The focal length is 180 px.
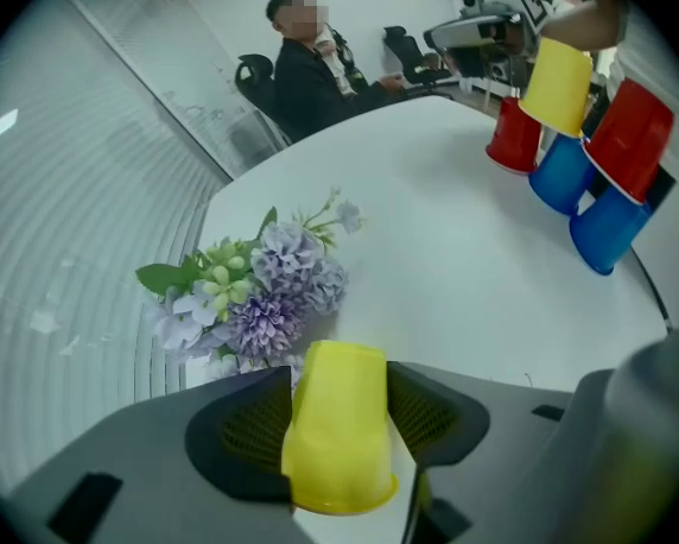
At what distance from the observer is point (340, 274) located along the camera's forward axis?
0.124 m

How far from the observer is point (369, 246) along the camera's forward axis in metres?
0.173

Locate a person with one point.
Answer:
(308,82)

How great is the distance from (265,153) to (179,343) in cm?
139.6

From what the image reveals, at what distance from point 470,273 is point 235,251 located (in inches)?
6.87

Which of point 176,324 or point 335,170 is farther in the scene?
point 335,170

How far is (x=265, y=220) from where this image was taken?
0.415 ft

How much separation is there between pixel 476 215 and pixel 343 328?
17.1 cm

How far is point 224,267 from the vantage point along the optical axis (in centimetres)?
8.5

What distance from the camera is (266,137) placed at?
1.099 metres

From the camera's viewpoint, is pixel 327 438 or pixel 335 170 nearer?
pixel 327 438

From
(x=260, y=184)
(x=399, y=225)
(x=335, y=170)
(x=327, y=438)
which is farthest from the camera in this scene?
(x=260, y=184)

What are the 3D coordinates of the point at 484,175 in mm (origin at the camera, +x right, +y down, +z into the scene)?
(176, -119, 170)

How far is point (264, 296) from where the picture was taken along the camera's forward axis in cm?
9.9

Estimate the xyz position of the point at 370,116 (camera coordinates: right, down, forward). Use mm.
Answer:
(67, -321, 306)

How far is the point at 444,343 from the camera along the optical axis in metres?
0.118

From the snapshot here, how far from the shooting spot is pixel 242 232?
0.251m

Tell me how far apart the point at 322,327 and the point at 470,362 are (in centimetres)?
12.1
